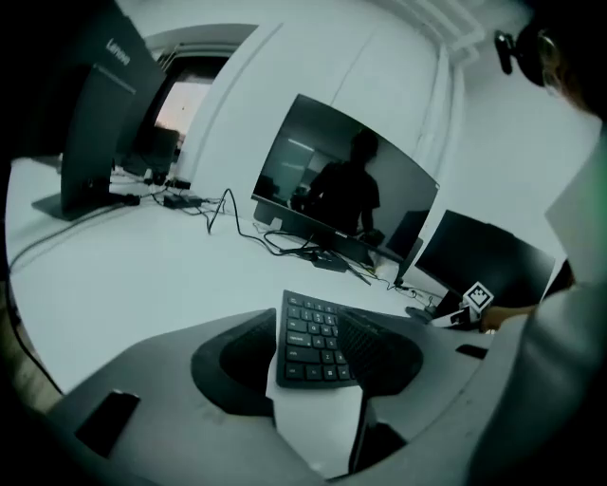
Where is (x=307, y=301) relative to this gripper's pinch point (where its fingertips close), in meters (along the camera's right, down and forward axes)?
(-0.005, 0.042, 0.107)

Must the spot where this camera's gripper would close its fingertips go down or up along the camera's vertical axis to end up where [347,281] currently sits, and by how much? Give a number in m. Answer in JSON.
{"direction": "down", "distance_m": 0.069}

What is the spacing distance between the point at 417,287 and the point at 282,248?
35.37 inches

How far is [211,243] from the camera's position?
286 mm

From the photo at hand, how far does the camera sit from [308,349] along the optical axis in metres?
0.142

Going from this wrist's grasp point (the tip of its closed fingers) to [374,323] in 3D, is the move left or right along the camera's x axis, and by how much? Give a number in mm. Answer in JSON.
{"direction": "right", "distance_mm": 24}

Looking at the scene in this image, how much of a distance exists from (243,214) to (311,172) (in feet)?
1.193

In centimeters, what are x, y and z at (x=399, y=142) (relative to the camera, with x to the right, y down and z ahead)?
(50.2, -52.8, 59.5)

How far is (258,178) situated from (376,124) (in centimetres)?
65.8

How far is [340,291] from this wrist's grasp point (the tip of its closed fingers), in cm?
25.7

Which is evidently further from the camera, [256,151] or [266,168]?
[256,151]

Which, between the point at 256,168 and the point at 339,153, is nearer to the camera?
the point at 339,153

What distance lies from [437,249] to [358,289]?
47.0 centimetres

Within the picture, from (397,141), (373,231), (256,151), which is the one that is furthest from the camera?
(397,141)

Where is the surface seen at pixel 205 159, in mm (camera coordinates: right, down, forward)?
(-449, -365, 513)

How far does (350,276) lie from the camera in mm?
461

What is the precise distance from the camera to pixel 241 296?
199 mm

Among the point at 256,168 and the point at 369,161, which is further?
the point at 256,168

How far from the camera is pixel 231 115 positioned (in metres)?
0.471

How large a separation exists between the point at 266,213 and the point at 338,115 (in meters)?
0.407

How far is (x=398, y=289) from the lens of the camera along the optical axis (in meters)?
0.562

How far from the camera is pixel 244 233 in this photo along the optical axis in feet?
1.357

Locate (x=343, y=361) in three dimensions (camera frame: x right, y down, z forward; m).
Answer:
(0.046, 0.144, 0.140)

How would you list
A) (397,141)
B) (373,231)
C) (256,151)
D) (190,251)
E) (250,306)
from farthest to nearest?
(397,141) → (256,151) → (373,231) → (190,251) → (250,306)

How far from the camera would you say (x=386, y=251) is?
49.9 centimetres

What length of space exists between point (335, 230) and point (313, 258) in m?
0.119

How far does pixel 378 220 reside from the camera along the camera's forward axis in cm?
46.0
